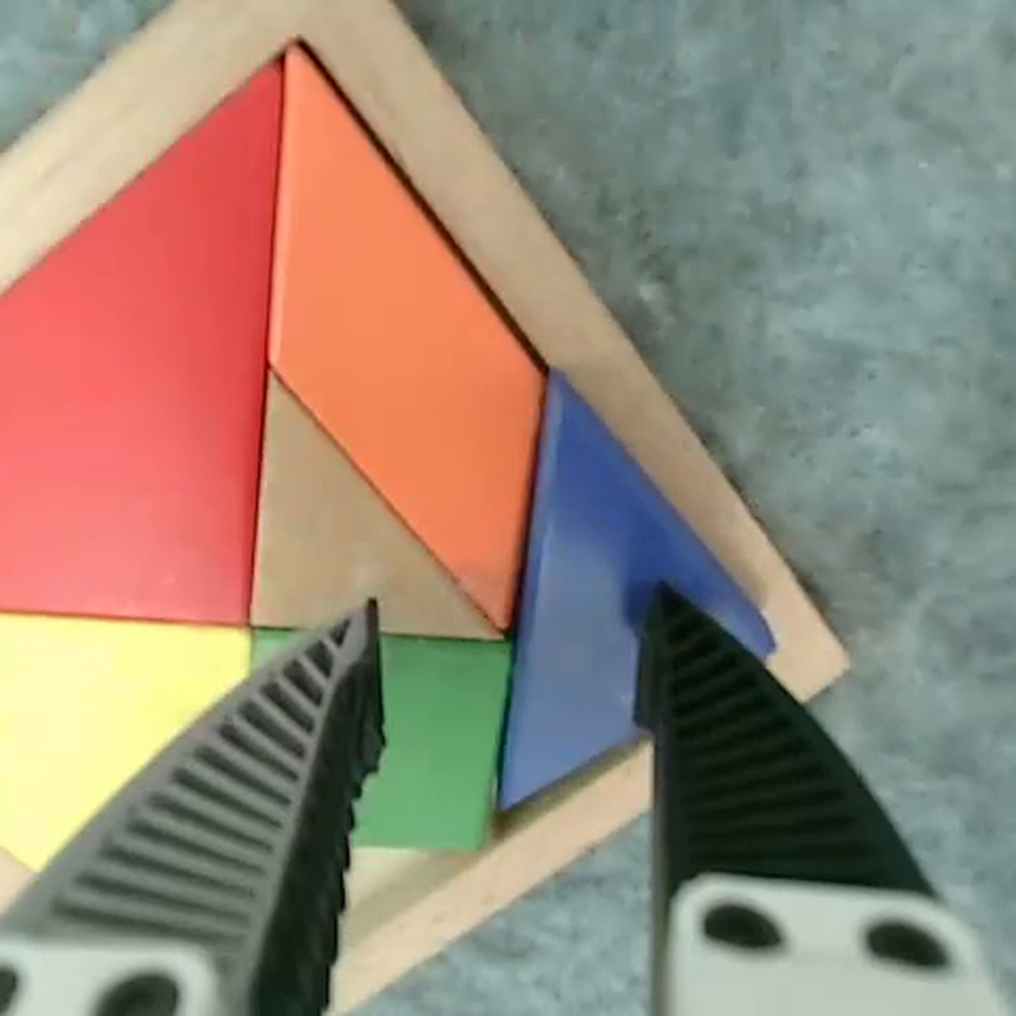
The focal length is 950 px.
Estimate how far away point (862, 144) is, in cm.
12.0
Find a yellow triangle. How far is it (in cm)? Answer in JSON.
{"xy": [1, 712], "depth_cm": 12.9}
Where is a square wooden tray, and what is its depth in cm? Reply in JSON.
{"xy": [43, 185], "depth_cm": 10.5}
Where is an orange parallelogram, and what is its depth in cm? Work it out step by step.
Location: (403, 360)
Opposite edges: (307, 408), (474, 282)
Span in pixels = √((474 − 307)² + (408 − 282)²) = 209 px
Real span ≈ 2.5 cm
Depth = focal length × real span ÷ span in pixels = 950 × 2.5 ÷ 209 = 11.4 cm
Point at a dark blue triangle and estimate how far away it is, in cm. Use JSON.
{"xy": [583, 572], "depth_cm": 12.5}
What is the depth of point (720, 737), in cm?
10.0
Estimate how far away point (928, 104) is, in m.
0.118
